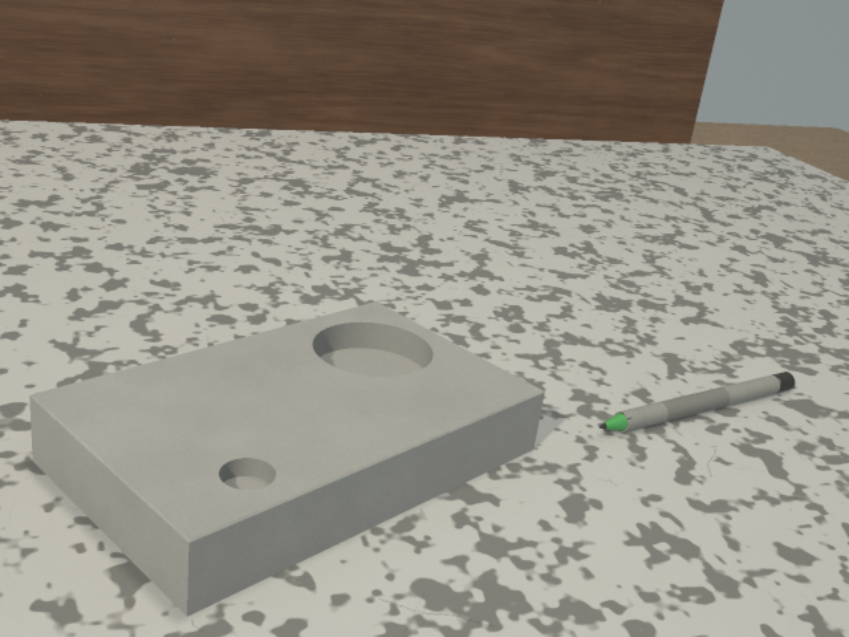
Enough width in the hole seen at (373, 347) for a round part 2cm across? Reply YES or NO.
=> YES
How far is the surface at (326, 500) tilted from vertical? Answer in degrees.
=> 0
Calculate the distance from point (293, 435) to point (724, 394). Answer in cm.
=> 17
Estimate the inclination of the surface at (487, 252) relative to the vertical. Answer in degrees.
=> 90
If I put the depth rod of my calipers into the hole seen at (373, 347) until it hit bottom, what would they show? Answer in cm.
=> 1
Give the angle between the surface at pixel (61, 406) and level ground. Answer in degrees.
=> 0
